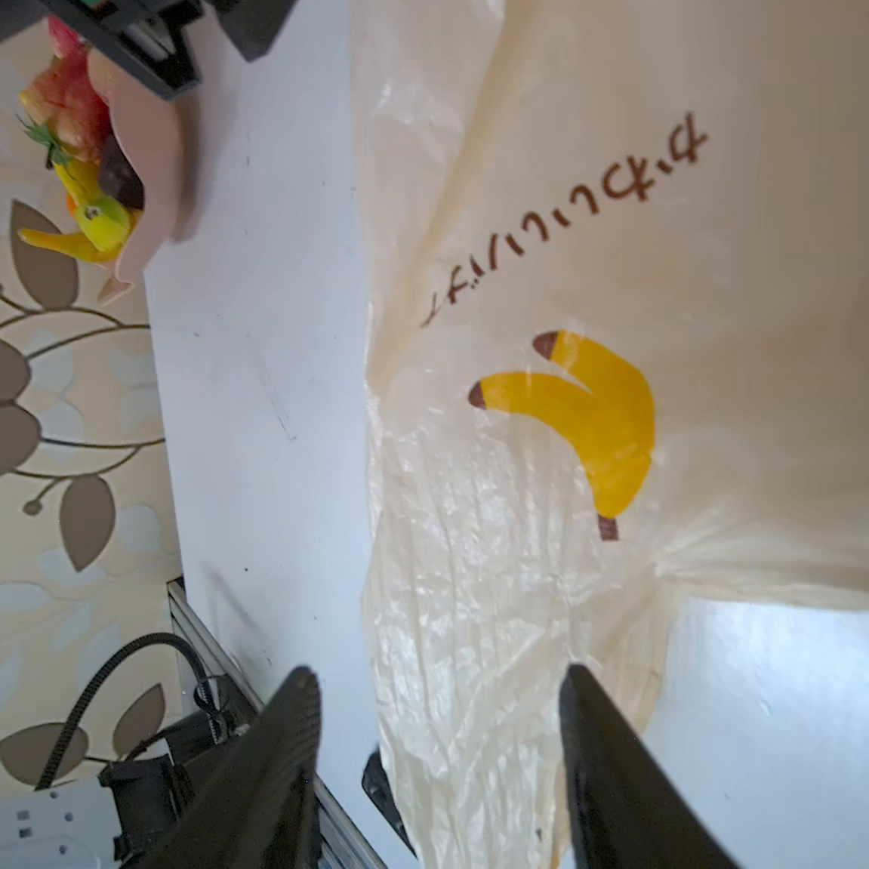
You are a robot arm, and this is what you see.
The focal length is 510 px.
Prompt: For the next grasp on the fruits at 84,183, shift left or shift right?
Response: Left.

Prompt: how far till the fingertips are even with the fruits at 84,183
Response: 35.4 cm.

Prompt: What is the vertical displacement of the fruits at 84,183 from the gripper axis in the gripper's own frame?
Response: Up: 5.9 cm.

